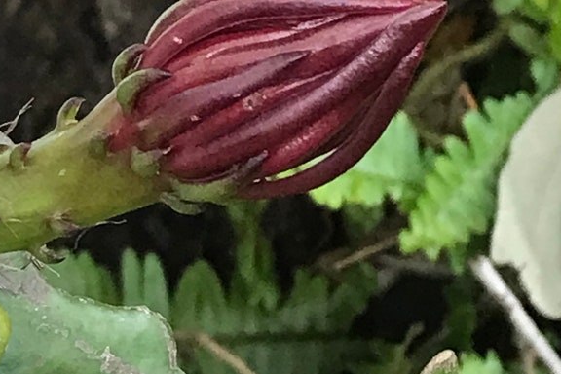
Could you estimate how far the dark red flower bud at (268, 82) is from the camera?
The depth is 0.271 meters.
